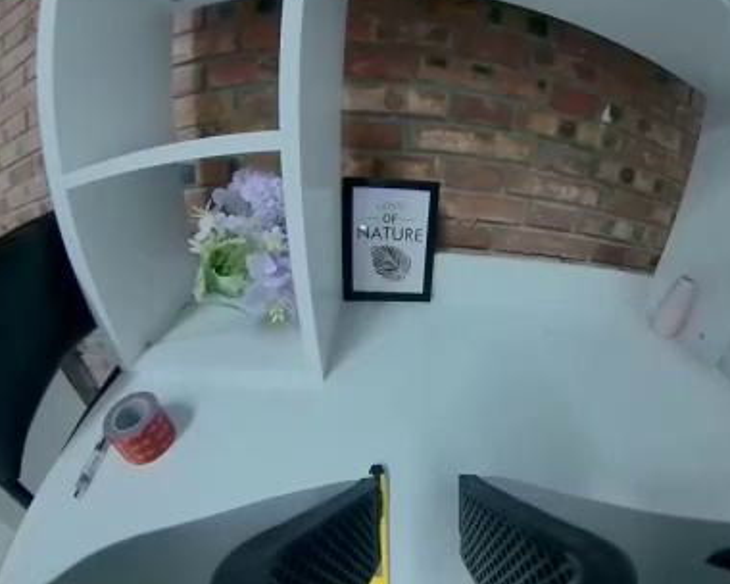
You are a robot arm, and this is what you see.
**Question:** Depth reading at the pink bottle seen at [673, 304] in cm? Digits only.
**Answer:** 36.0

**Question:** Depth reading at the spot at [402, 64] in cm? Digits only.
**Answer:** 42.2

**Question:** Depth reading at the spot at [387, 181] in cm? Digits only.
**Answer:** 45.1

**Question:** Depth reading at the spot at [204, 218] in cm? Digits only.
**Answer:** 25.2

**Question:** Depth reading at the spot at [561, 346] in cm? Digits only.
**Answer:** 36.7

**Question:** Depth reading at the spot at [185, 421] in cm? Digits only.
**Answer:** 28.0

